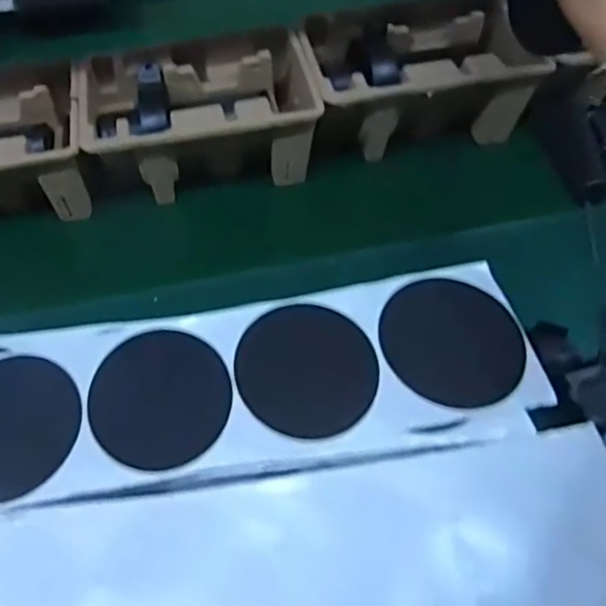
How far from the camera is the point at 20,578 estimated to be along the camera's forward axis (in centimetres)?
34.8

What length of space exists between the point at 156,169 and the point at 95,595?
35.0 centimetres

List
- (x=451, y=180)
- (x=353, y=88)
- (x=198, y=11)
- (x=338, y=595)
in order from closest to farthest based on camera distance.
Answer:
(x=338, y=595) → (x=353, y=88) → (x=451, y=180) → (x=198, y=11)

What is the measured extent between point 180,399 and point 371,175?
1.243 feet

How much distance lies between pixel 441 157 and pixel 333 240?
0.159m

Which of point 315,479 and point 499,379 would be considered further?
point 499,379

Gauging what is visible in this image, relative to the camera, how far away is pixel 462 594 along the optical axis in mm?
373

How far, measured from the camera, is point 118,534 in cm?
36.6

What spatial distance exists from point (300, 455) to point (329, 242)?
38.9 cm

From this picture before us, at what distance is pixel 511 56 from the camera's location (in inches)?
25.27

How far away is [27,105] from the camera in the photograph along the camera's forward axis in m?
0.534

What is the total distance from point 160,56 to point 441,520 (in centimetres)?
47.3

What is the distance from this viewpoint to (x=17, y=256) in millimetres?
620

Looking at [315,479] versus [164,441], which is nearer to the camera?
[315,479]

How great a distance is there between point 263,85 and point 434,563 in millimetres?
440

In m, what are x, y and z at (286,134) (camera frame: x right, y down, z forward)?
(-0.018, -0.164, 0.552)

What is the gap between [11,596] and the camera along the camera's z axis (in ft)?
1.128

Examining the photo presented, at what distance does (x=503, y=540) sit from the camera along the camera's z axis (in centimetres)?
37.9

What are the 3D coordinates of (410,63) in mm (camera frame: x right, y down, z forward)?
(101, -237, 567)

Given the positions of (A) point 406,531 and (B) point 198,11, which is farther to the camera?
(B) point 198,11

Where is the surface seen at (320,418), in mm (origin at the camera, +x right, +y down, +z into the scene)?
(7, 70, 407)

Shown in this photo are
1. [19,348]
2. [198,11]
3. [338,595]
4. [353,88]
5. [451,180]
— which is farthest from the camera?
[198,11]

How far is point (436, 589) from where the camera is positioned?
0.376m
